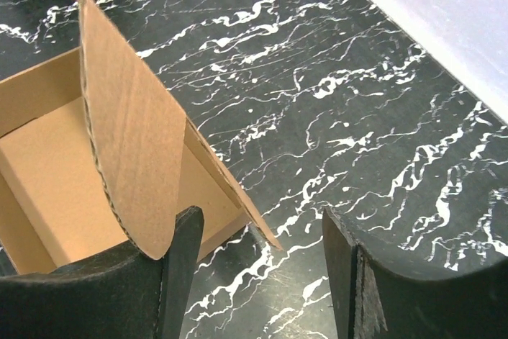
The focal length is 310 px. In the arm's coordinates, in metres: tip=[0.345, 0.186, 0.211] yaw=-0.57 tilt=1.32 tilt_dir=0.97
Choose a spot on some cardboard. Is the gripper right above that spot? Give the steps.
Cardboard: at (82, 179)
Where the gripper would land: (250, 272)
Gap right in the picture: about -0.190 m
Gap up in the picture: about 0.099 m
Picture right, in the arm's axes = (cos(yaw), sin(yaw)) = (cos(-0.57), sin(-0.57)) = (0.842, -0.540)
Picture up, in the arm's axes = (-sin(yaw), cos(yaw)) = (0.540, 0.842)
Move = gap right * picture right + gap up * picture up = -0.190 * (0.842, -0.540) + 0.099 * (0.540, 0.842) = (-0.107, 0.186) m
Goal = tip + move = (0.345, 0.186) + (-0.107, 0.186) = (0.238, 0.372) m
Distance to move = sqrt((-0.107)^2 + 0.186^2) = 0.215 m
Lined up (within 0.02 m)? 0.215 >= 0.02, so no
